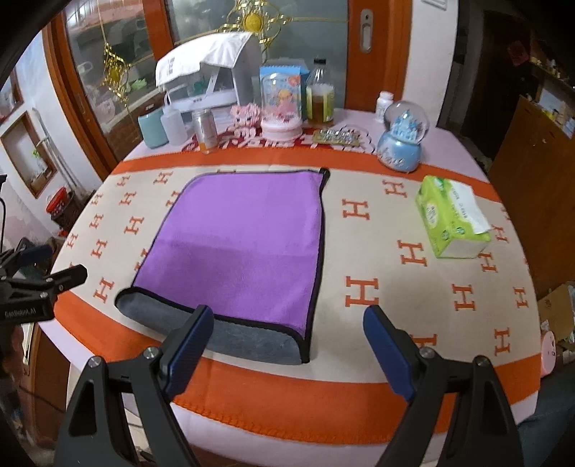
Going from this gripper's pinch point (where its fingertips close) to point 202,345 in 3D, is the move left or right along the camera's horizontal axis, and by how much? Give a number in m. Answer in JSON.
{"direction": "left", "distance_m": 0.046}

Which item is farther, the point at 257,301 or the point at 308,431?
the point at 257,301

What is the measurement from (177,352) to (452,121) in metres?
3.679

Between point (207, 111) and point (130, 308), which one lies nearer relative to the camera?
point (130, 308)

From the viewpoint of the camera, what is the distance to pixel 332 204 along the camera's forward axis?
37.0cm

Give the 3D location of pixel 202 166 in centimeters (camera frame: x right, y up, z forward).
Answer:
(-20.2, 18.9, 46.5)

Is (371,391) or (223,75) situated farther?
(223,75)

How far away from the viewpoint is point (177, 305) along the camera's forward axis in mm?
269

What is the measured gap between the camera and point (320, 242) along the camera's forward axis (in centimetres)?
32.1

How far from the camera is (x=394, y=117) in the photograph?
0.359 m

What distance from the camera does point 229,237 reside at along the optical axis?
13.27 inches

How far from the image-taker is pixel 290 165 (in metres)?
0.439

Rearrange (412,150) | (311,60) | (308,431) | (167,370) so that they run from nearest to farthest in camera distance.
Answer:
(167,370), (308,431), (412,150), (311,60)

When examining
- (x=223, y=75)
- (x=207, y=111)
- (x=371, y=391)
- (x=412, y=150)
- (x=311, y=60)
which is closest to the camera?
(x=371, y=391)

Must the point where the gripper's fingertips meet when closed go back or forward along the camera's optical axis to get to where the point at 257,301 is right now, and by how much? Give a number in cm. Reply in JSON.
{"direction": "forward", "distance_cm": 14.8}

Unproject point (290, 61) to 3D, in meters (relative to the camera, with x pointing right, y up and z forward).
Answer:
(0.004, 0.491, 0.427)

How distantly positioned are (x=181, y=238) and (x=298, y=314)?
0.229 metres

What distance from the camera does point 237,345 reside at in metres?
0.231

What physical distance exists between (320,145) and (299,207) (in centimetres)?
22.8

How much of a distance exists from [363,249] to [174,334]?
0.285m

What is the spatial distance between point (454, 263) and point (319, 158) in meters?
0.342

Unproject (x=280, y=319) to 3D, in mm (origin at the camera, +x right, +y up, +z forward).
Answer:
(-10, -90, 262)

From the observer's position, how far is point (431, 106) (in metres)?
0.531

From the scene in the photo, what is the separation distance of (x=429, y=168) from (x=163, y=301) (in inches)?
23.90

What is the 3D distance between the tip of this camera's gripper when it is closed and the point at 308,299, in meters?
0.150

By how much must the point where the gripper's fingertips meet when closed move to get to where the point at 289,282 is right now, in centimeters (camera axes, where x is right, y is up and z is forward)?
(0.0, -1.1, 16.0)

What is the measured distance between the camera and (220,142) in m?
0.529
